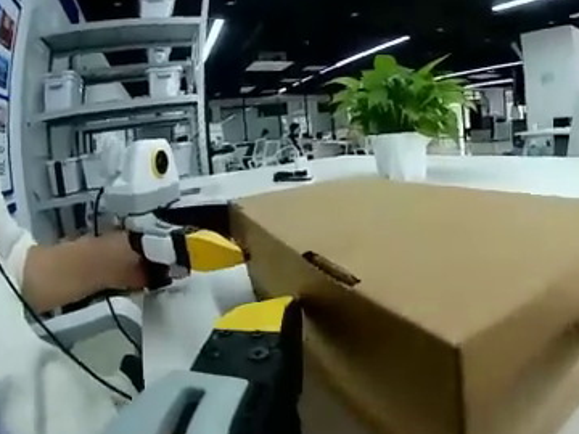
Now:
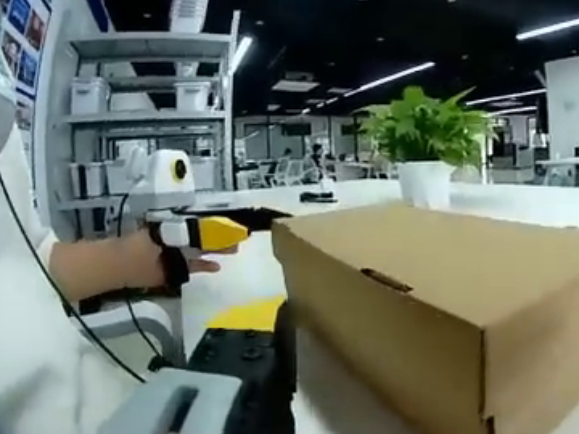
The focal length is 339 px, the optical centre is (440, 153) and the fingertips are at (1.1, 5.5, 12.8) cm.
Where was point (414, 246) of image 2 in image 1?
[387, 224]
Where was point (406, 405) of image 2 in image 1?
[381, 423]
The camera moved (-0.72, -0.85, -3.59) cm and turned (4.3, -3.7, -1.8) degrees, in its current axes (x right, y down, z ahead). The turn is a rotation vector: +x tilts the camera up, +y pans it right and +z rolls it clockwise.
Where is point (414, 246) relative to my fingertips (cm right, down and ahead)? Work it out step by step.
Match in image 1: (387, 224)
Lens distortion: small
With the camera's turn undone = (387, 224) rotated by (-4.3, 3.7, 1.8) degrees = (406, 249)
Parallax in x = 406 - 414 = -8 px, too small to triangulate
Depth ≈ 21.2 cm
Right of the camera ≈ -1.7 cm
Down from the camera ≈ 6.0 cm
From the fingertips = (right, down, depth) - fingertips = (-1.7, 6.0, 21.2) - (1.1, 5.5, 12.8) = (-2.8, 0.5, 8.4) cm
Is that point where the fingertips would close? no
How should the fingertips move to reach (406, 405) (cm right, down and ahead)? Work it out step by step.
Match in image 1: (381, 423)
Lens distortion: large, but it mostly cancels out here
With the camera's turn undone = (381, 423) rotated by (-4.3, 3.7, 1.8) degrees = (391, 462)
Parallax in y = 462 - 405 = 57 px
Pixels from centre = 462 - 153 = 309 px
Depth = (focal length × move down - pixels from centre × move ahead) / parallax = (339 × (-0.85) - 309 × (-3.59)) / 57 = (-288.15 - (-1109.31)) / 57 = 821.16 / 57 = 14.4 cm
Right of the camera ≈ -1.8 cm
Down from the camera ≈ 13.6 cm
From the fingertips = (right, down, depth) - fingertips = (-1.8, 13.6, 14.4) - (1.1, 5.5, 12.8) = (-2.9, 8.1, 1.6) cm
Is that point where the fingertips would close? no
